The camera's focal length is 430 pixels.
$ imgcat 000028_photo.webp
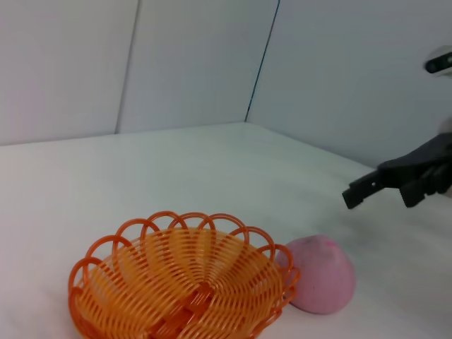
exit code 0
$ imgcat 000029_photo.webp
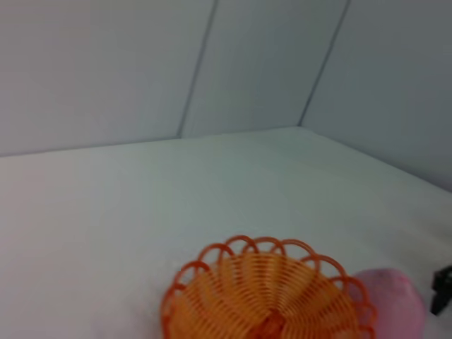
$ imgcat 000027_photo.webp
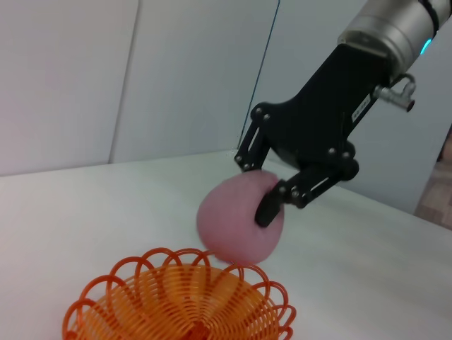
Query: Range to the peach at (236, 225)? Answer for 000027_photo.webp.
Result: 31.3 centimeters.
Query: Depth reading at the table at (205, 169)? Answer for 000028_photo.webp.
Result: 56.1 centimeters.
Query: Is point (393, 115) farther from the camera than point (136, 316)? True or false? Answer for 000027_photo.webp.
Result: True.
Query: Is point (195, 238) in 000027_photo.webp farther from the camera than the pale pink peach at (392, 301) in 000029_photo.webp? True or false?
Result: True.
